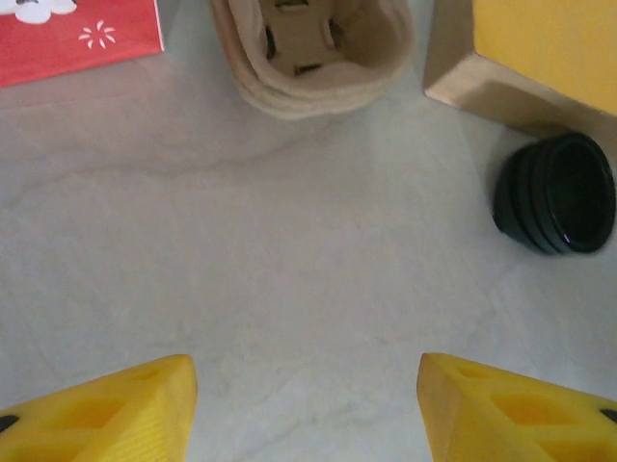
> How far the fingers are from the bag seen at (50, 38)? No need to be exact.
around 22 cm
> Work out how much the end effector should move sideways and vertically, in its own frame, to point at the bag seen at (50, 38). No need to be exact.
left: 13 cm; up: 8 cm
